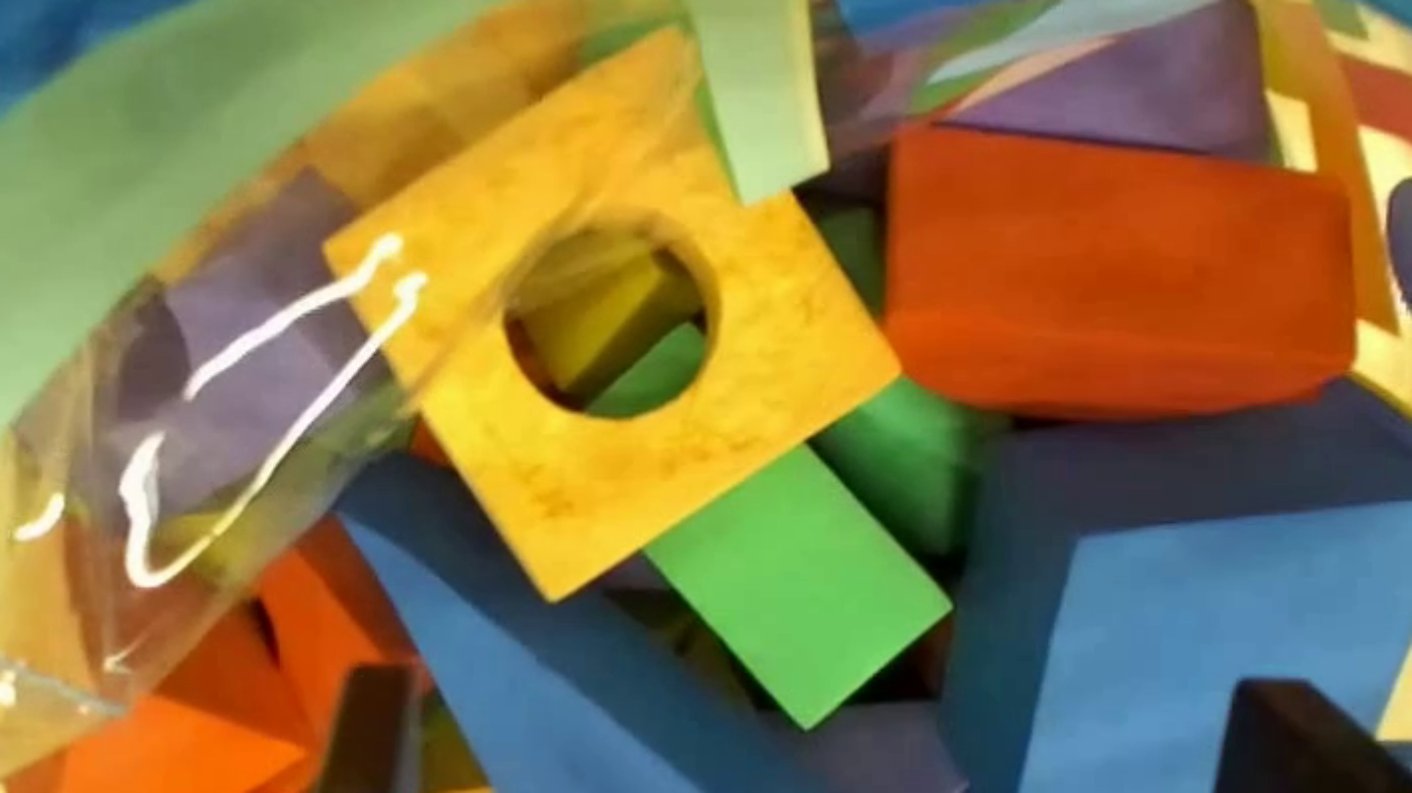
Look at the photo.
Q: If this photo were flipped top-to-bottom, would the green block at [787, 568] appear to the right or left of the orange-red block at [1117, 278]?
A: left
Q: If I tell you to grab whichever is farther right in the image, which do you take, the green block at [787, 568] or the orange-red block at [1117, 278]?
A: the orange-red block
